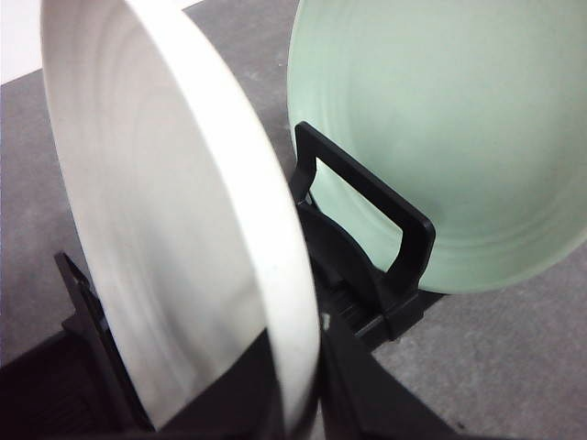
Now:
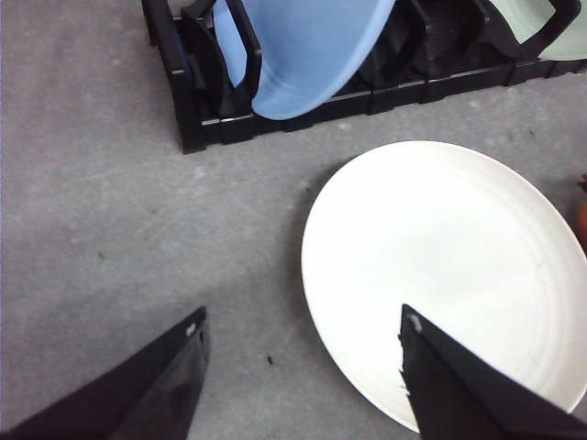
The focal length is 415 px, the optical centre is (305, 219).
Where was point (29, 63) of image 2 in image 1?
out of view
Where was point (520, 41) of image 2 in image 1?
[383, 271]
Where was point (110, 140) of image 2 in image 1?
out of view
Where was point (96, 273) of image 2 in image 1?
out of view
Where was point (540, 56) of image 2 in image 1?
[420, 289]
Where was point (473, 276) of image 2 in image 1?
out of view
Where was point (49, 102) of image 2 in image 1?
out of view
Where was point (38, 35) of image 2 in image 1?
out of view
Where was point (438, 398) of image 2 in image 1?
on the gripper
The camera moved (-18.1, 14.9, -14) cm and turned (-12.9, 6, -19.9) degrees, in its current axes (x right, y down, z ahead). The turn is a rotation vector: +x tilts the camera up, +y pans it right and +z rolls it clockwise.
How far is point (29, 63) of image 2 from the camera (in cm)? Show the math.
In image 1: out of view, so can't triangulate
Depth by eye ~ 31.9 cm
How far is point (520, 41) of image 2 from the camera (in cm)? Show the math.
In image 1: (383, 271)
Lens distortion: small
Without the rotation = (383, 271) rotated by (12.9, -6, 19.9) degrees = (333, 194)
Parallax in x = 333 - 520 = -187 px
Pixels from centre = 333 - 305 = 28 px
Depth = (focal length * move right - pixels from centre * move ahead) / parallax = (415 * (-18.1) - 28 * (-14)) / (-187) = (-7511.5 - (-392)) / (-187) = -7119.5 / (-187) = 38.1 cm
